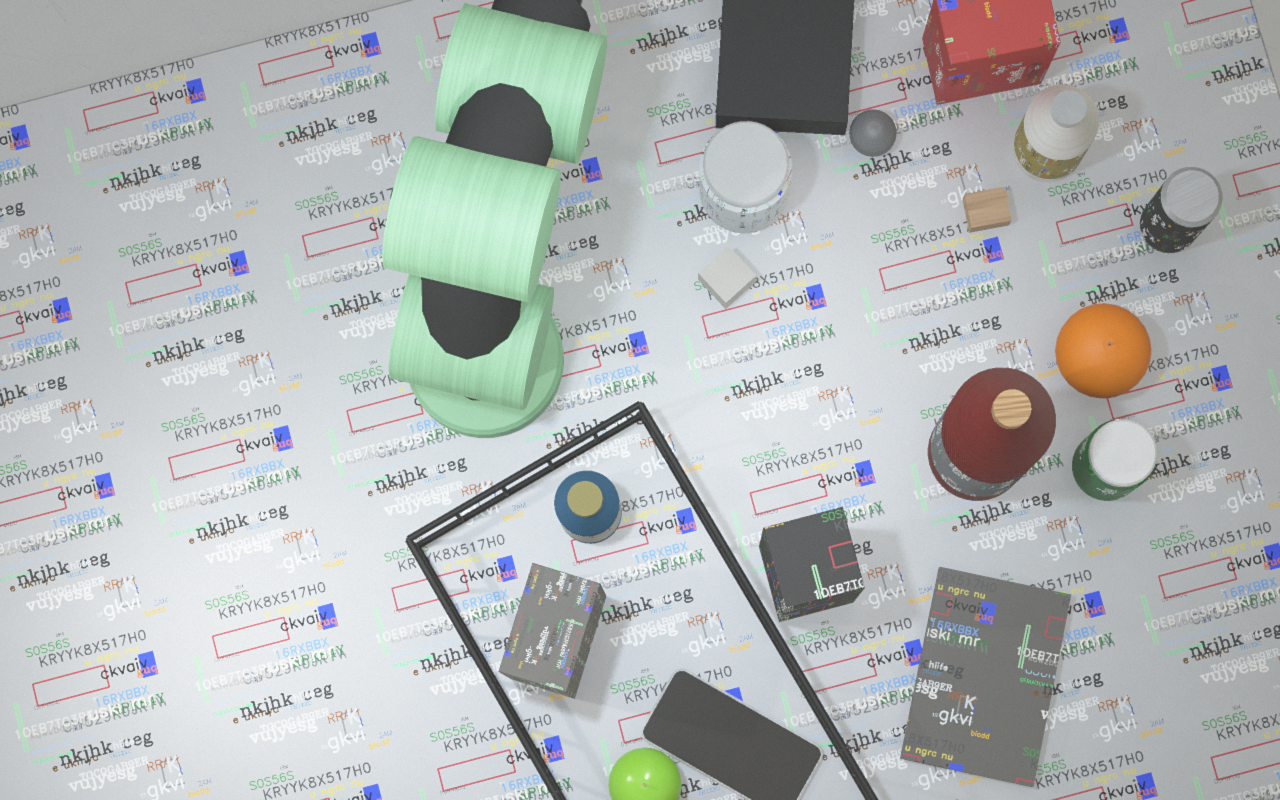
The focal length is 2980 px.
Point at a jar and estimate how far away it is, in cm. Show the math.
Location: (1114, 459)
Endpoints: (1091, 432), (1137, 486)
Span in the image = √((1137 - 1091)² + (486 - 432)²) = 71 px
Real span ≈ 6.0 cm
Depth = focal length × real span / span in the image = 2980 × 6.0 / 71 = 251.8 cm
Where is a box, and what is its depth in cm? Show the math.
Location: (810, 564)
Endpoints: (767, 576), (854, 552)
Span in the image = √((854 - 767)² + (576 - 552)²) = 90 px
Real span ≈ 7.5 cm
Depth = focal length × real span / span in the image = 2980 × 7.5 / 90 = 248.3 cm
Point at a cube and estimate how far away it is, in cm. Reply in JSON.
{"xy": [727, 277], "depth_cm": 266.0}
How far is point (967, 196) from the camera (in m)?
2.678
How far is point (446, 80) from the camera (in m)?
2.369
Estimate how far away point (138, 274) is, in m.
2.709
